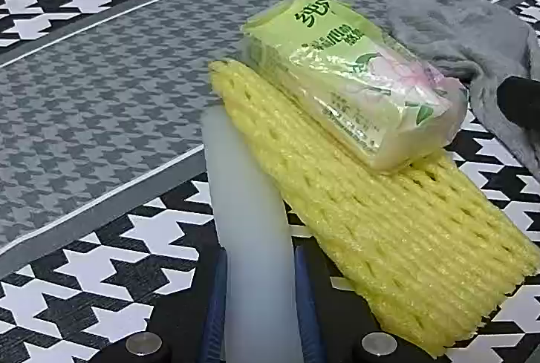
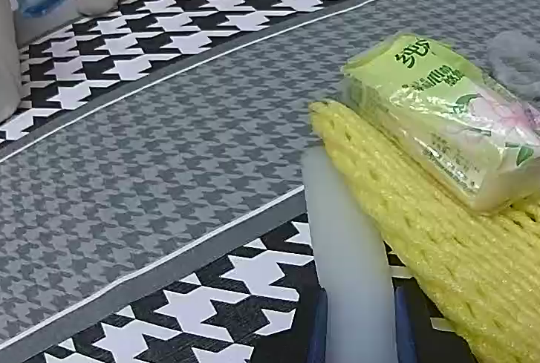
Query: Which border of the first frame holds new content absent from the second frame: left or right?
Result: right
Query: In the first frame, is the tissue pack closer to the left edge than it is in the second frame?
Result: yes
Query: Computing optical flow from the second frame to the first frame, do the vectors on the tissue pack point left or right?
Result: left
